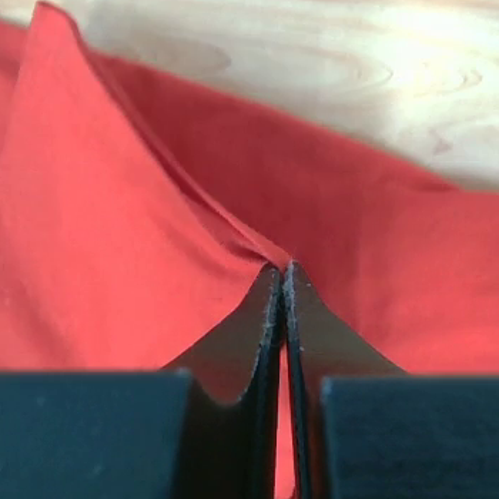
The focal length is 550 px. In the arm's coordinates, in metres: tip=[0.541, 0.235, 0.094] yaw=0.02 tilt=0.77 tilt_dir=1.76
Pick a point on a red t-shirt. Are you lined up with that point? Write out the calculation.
Red t-shirt: pixel (86, 203)
Spot straight below the gripper: (312, 240)
Error right in the picture ≈ -0.088 m
Error up in the picture ≈ 0.014 m
Picture right, in the arm's axes = (cos(yaw), sin(yaw)) = (cos(0.02), sin(0.02)) = (1.000, 0.020)
Picture up, in the arm's axes = (-sin(yaw), cos(yaw)) = (-0.020, 1.000)
Move = error right × picture right + error up × picture up = -0.088 × (1.000, 0.020) + 0.014 × (-0.020, 1.000) = (-0.088, 0.012) m
New position = tip + move = (0.541, 0.235) + (-0.088, 0.012) = (0.453, 0.247) m
Length of the move = √((-0.088)² + 0.012²) = 0.089 m
Lined up (within 0.02 m)? 0.089 ≥ 0.02, so no
